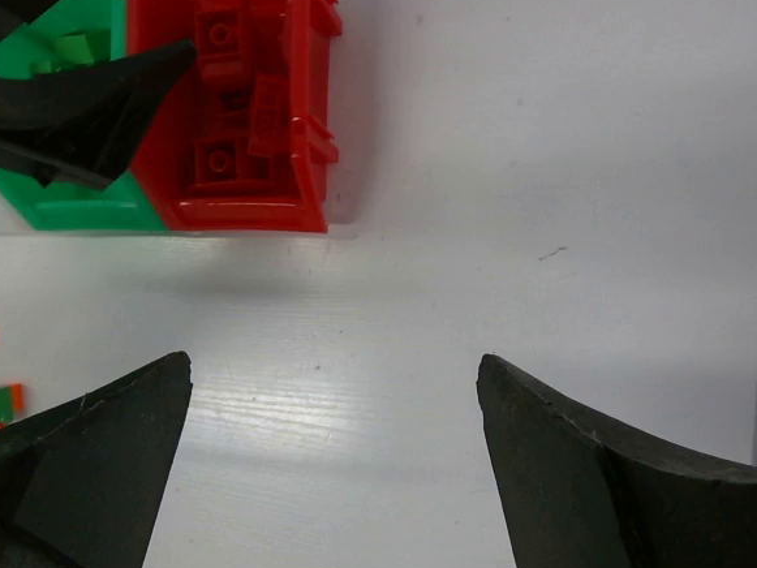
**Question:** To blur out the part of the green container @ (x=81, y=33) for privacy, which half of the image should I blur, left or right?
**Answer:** Left.

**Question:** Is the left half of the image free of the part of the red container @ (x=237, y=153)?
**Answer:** No.

